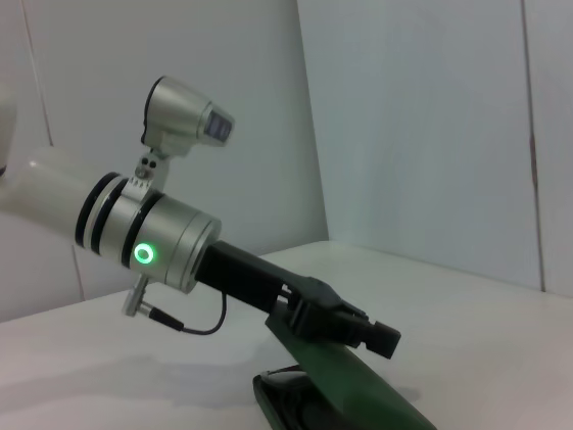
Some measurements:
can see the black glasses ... no
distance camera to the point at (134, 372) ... 22.0 in
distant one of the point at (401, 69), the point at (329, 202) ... the point at (329, 202)
